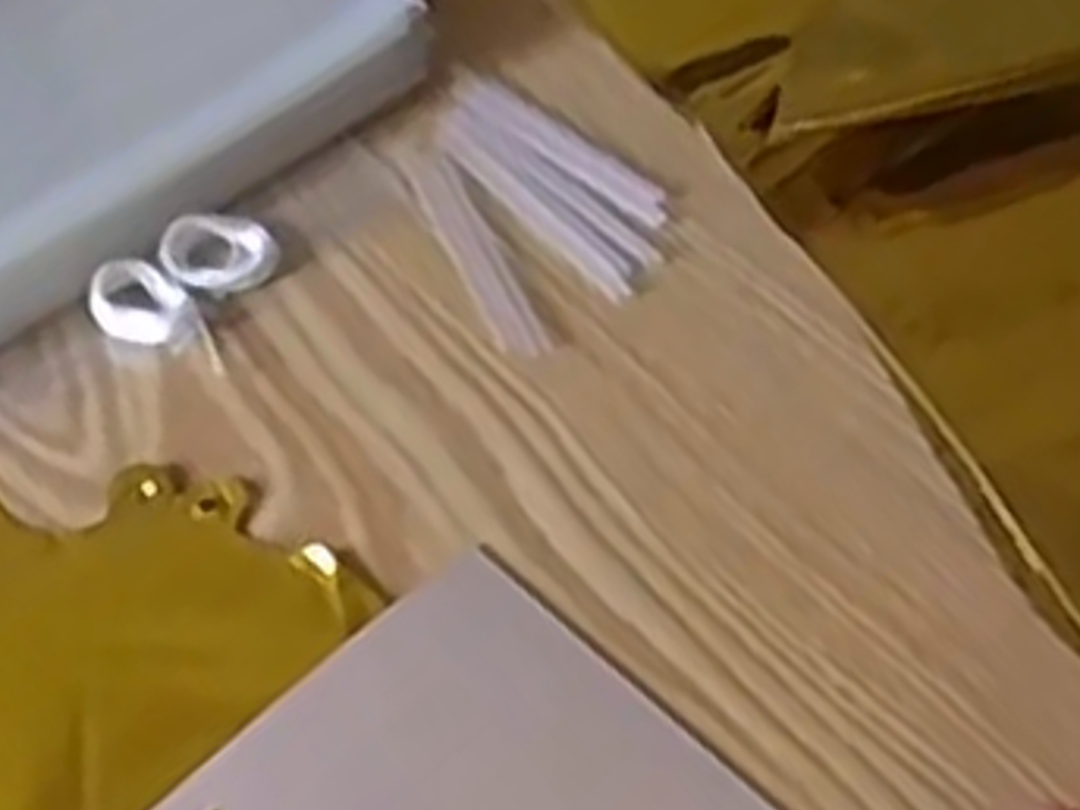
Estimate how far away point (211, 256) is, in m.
0.509
